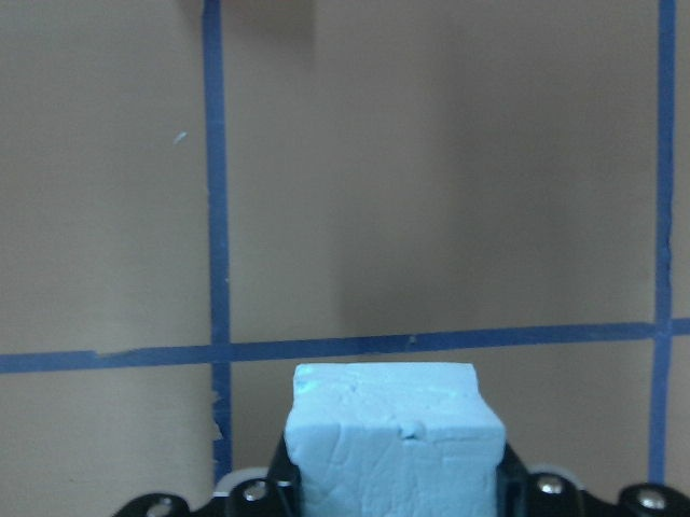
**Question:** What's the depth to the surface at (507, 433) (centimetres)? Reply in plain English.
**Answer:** The surface at (507, 433) has a depth from the camera of 28 cm.

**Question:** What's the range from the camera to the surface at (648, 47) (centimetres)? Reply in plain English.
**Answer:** The range from the camera to the surface at (648, 47) is 27 cm.

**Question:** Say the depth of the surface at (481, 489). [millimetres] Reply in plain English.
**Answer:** The depth of the surface at (481, 489) is 118 mm.

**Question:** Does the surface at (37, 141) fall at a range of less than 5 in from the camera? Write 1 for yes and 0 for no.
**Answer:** 0

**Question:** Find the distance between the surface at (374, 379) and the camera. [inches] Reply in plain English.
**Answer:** Seen from the camera, the surface at (374, 379) lies at a depth of 6 in.

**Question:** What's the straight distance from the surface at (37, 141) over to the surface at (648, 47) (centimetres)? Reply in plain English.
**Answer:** A straight line from the surface at (37, 141) to the surface at (648, 47) would be 33 cm long.

